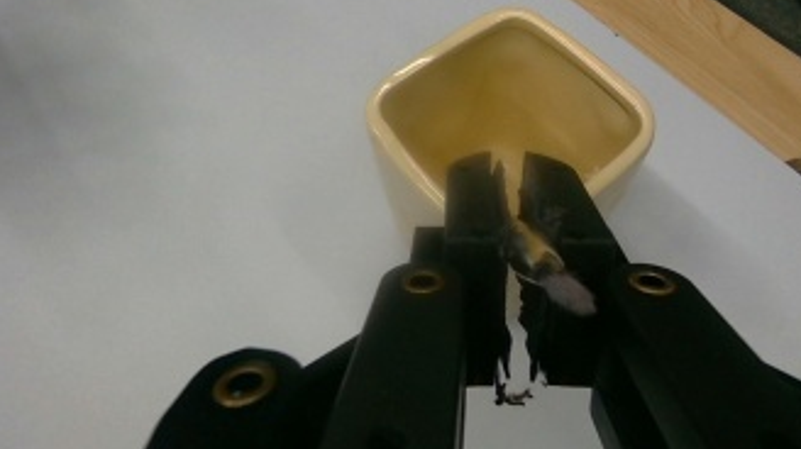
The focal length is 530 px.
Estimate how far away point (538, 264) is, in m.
0.081
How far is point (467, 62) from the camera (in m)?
0.216
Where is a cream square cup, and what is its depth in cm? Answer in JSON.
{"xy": [506, 93], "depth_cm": 24.7}
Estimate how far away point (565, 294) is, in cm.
7.6
